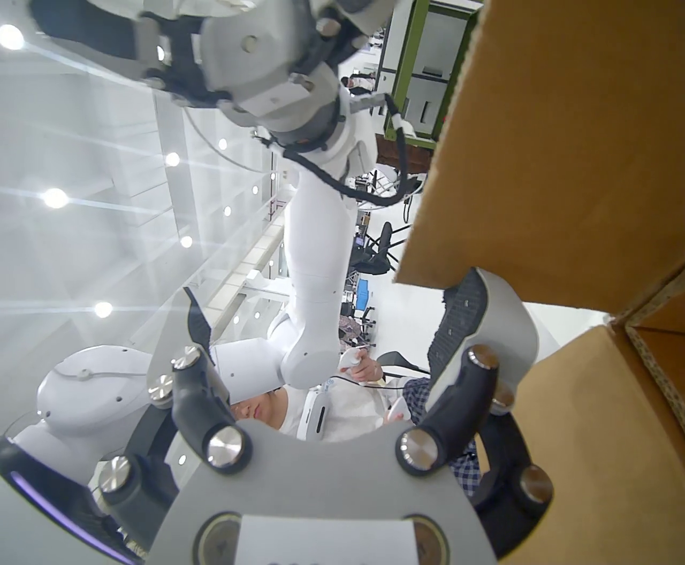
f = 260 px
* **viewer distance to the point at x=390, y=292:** 338.9 centimeters
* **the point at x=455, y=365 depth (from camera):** 7.6 centimeters
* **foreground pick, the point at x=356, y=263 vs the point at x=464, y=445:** The point at x=464, y=445
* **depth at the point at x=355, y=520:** 4.7 centimeters
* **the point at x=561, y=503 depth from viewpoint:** 11.1 centimeters
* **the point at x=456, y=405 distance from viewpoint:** 6.5 centimeters
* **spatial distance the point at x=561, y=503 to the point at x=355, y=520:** 14.6 centimeters
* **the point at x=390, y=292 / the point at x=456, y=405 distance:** 341.3 centimeters
